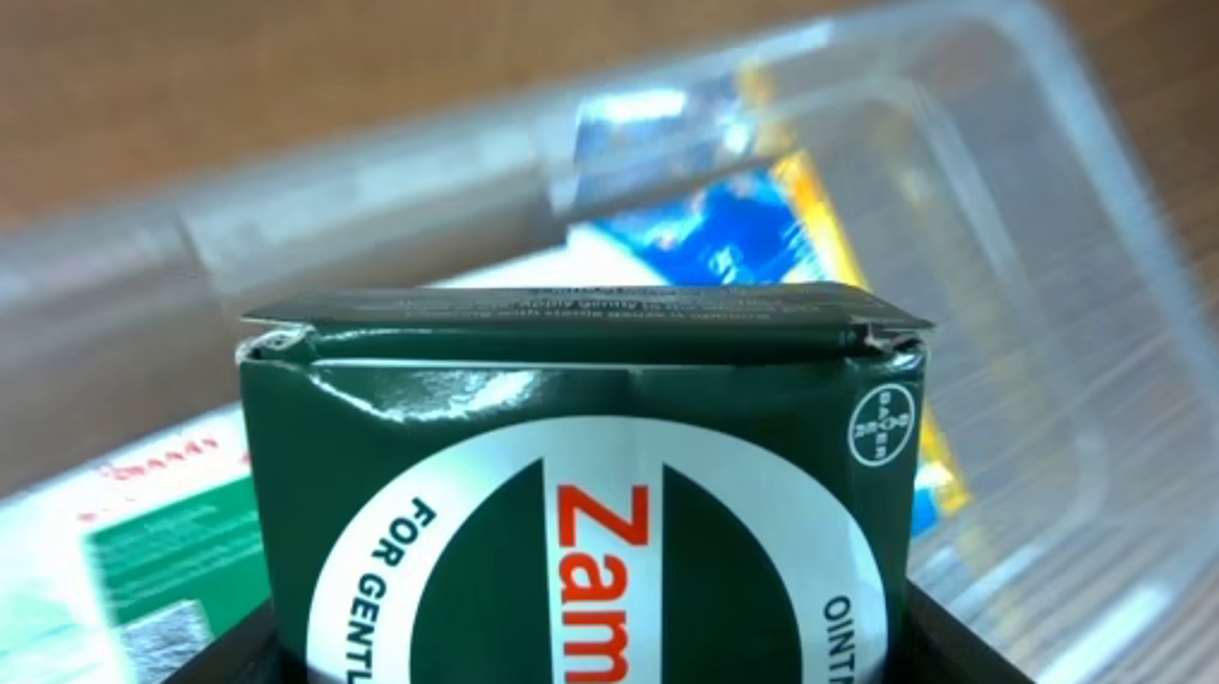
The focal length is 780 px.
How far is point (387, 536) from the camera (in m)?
0.07
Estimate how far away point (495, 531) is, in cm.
6.8
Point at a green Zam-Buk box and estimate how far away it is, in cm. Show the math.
Position in the image: (586, 474)
Edge pixels: (262, 522), (908, 522)
Span in pixels = 908 - 262 = 646 px
True span ≈ 5.7 cm
Depth = focal length × true span / span in pixels = 780 × 5.7 / 646 = 6.9 cm
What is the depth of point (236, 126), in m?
0.21
